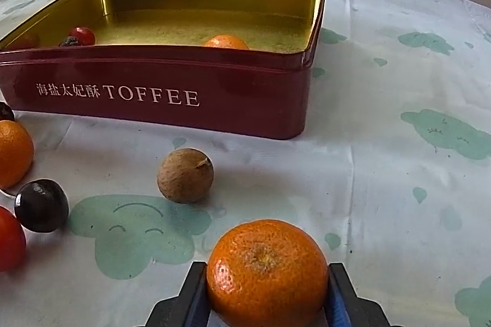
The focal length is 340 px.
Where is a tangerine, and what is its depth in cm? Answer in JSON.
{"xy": [267, 268], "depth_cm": 10.0}
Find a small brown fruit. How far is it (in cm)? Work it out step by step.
Position in the image: (186, 175)
Opposite edges: (157, 175), (213, 175)
Span in the image = 213 − 157 = 56 px
Physical span ≈ 2.5 cm
Distance from the camera = focal length × physical span ÷ span in the image = 340 × 2.5 ÷ 56 = 15.2 cm
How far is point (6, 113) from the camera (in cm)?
18.1
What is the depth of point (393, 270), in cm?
13.3
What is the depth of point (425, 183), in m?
0.165
